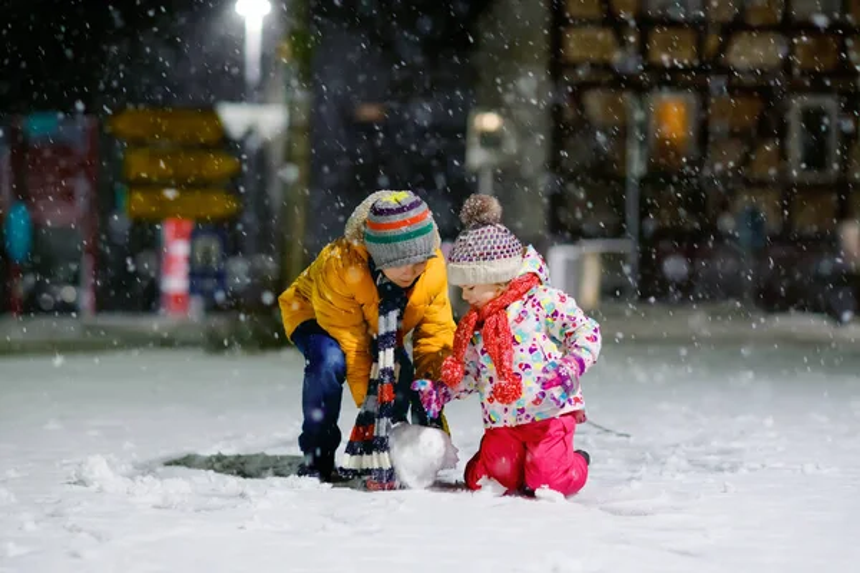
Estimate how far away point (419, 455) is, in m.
4.906
